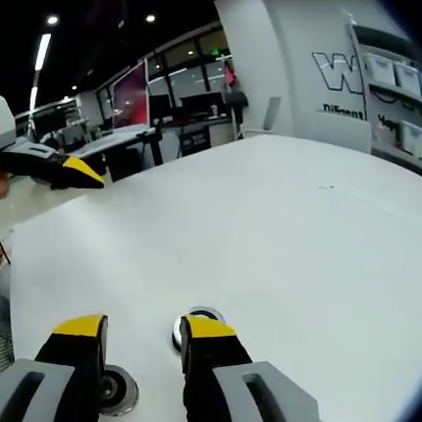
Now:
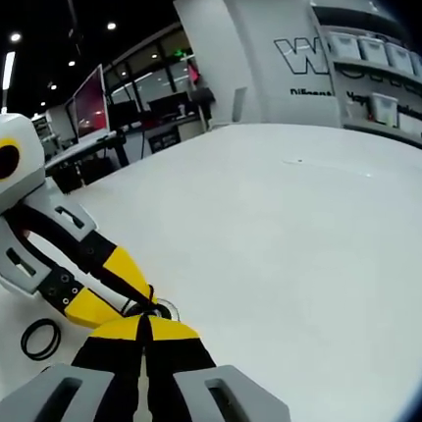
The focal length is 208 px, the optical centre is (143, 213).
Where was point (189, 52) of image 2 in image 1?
[227, 53]
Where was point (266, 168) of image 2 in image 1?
[299, 188]
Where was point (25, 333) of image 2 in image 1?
hidden
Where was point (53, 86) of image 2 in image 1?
[89, 72]
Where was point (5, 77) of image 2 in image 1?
[38, 58]
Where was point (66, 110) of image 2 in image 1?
[96, 96]
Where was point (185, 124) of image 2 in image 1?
[217, 125]
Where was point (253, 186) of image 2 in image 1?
[287, 207]
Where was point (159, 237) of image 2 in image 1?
[200, 245]
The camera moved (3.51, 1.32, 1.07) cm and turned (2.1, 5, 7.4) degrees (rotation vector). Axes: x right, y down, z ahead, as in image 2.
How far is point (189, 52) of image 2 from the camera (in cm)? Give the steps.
In image 1: (227, 53)
Lens distortion: too large to triangulate
Depth ~ 264.6 cm
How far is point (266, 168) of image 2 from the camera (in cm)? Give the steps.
In image 1: (299, 188)
Lens distortion: too large to triangulate
Depth ~ 34.3 cm
